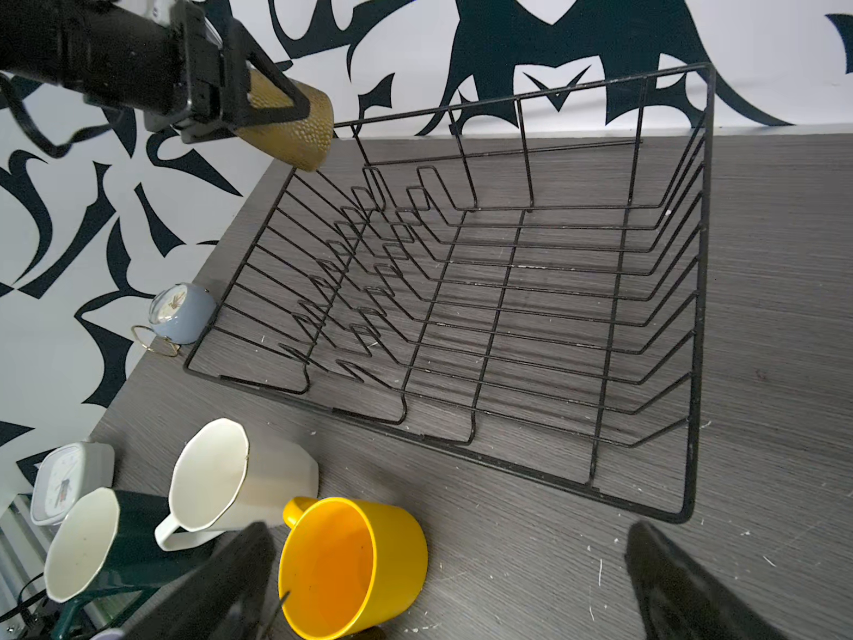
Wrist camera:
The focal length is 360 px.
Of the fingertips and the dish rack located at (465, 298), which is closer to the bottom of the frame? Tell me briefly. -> The fingertips are nearer the bottom of the frame than the dish rack located at (465, 298).
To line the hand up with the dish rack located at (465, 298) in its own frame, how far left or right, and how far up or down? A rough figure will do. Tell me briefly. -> The gripper should go 2 cm right and 7 cm down.
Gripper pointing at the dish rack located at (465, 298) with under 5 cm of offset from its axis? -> No
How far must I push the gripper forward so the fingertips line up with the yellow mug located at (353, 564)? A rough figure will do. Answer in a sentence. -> The gripper's remaining advance to be level with the yellow mug located at (353, 564) is 14 cm.
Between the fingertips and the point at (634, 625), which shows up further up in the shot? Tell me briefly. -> The fingertips are further up in the shot.
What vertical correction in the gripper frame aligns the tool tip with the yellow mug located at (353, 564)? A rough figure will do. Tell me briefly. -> The gripper should go 23 cm down.
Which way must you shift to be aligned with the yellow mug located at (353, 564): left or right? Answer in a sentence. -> Measured against the claw, the yellow mug located at (353, 564) lies left.
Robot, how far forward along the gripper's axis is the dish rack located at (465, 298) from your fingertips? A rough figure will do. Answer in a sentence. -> The approach depth from the fingertips to the dish rack located at (465, 298) is about 33 cm.
